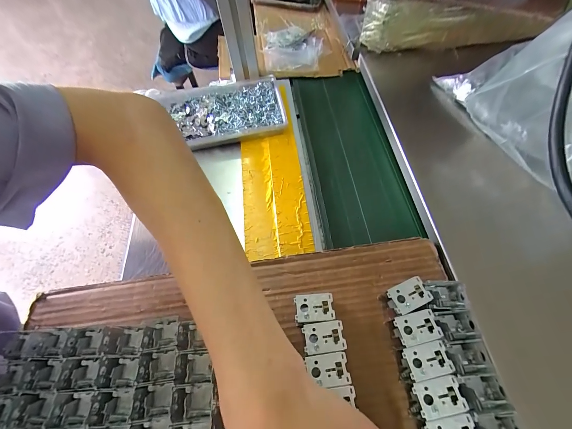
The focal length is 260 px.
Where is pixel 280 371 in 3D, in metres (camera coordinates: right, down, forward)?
(-0.003, 0.100, 0.164)

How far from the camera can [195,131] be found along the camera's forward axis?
14.41 inches

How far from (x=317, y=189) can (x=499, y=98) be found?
22.0 centimetres

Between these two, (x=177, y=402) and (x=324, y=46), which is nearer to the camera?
(x=177, y=402)

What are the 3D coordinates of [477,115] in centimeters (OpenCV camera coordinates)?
(20.9, -10.8, 27.9)

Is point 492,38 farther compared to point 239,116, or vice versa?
point 492,38

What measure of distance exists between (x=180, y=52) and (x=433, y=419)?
1.155m

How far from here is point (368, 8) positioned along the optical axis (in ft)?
1.240

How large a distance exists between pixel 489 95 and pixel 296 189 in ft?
0.767

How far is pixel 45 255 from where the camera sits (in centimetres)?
109.1

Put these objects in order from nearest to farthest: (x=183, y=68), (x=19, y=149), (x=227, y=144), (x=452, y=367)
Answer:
(x=19, y=149) < (x=452, y=367) < (x=227, y=144) < (x=183, y=68)

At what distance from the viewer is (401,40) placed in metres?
0.388

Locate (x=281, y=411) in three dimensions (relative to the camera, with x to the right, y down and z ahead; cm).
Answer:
(-0.3, 11.5, 14.9)

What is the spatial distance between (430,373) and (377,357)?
1.71 inches

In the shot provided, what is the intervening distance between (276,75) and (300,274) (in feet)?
1.194

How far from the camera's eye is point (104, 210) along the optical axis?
121.2cm

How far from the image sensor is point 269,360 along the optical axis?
0.165 metres

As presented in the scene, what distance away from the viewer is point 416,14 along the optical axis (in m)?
0.344

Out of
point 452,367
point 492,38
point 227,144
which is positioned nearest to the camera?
point 452,367

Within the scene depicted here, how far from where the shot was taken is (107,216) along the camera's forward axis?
1197 mm

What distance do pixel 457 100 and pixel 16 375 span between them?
56.5 centimetres

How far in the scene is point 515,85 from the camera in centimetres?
27.5

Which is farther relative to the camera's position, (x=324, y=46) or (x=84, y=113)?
(x=324, y=46)
